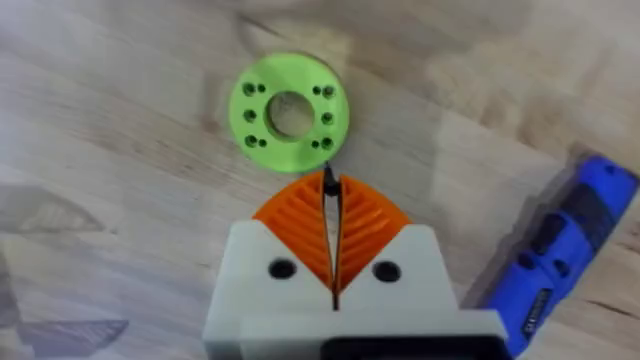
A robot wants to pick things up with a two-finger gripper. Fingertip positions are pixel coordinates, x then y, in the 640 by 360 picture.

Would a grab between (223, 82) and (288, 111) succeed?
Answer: Yes

